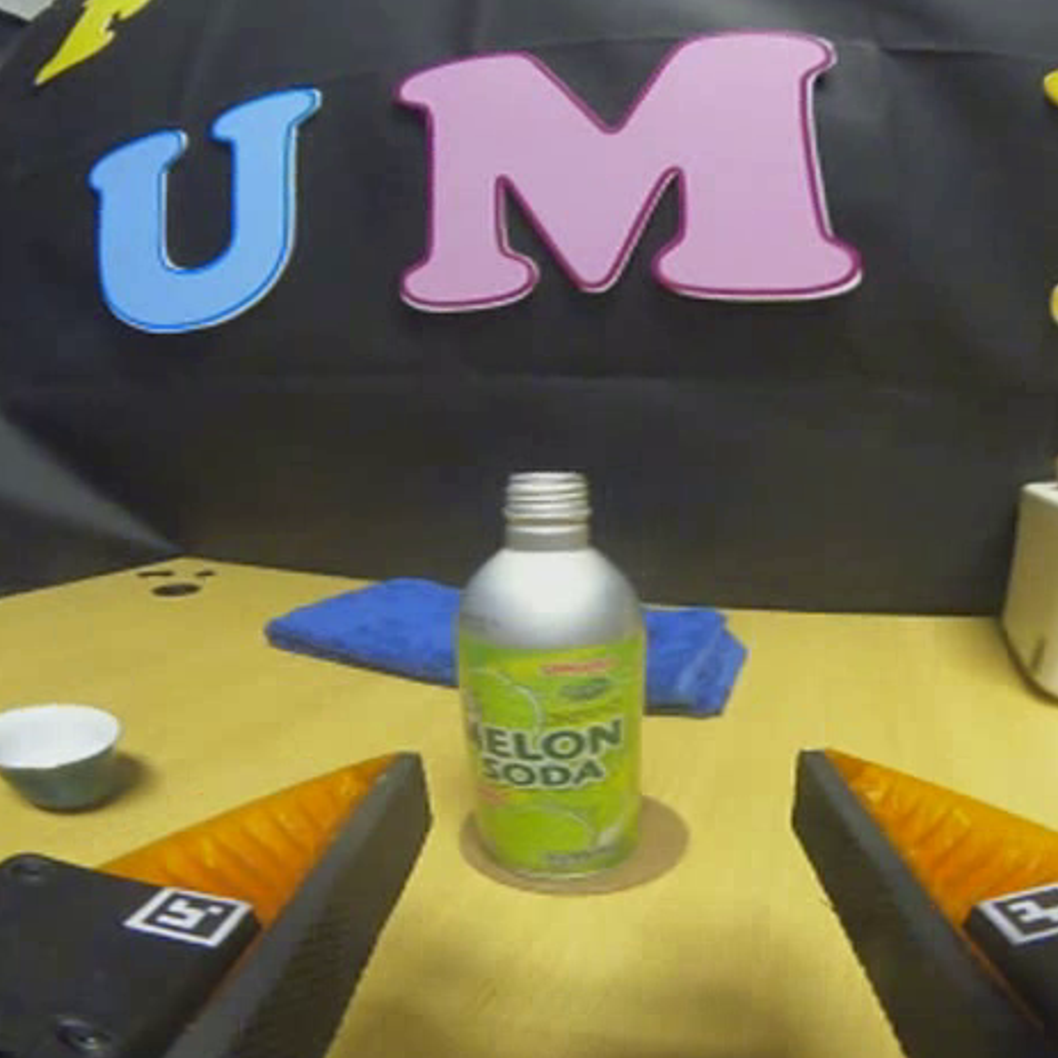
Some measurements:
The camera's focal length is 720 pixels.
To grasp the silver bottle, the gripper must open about 7.3 cm.
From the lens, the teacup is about 29.4 cm away.
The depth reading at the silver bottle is 25.5 cm.
